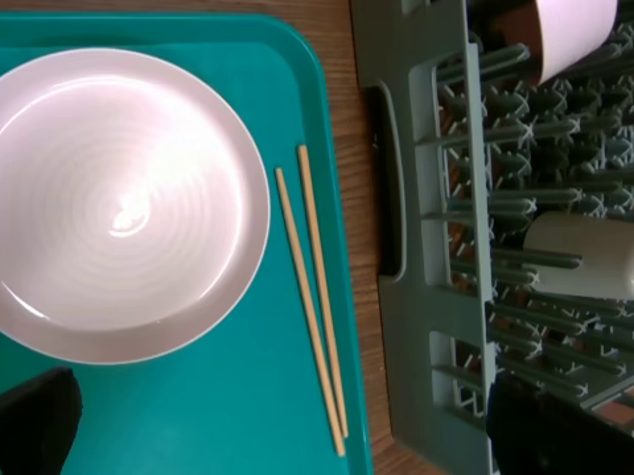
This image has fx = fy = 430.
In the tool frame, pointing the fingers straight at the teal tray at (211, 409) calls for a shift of 2.0 inches to the left and 6.8 inches down.
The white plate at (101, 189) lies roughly 8.2 inches from the fingertips.
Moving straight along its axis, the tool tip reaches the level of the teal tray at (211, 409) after 5.9 inches.
